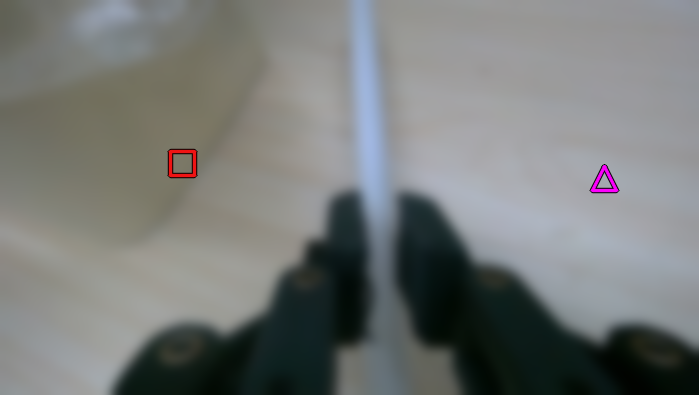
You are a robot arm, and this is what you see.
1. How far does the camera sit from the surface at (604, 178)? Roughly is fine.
That's 0.14 m.
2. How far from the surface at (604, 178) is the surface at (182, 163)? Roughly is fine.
Best guess: 0.18 m.
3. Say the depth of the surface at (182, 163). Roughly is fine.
Somewhere near 0.16 m.
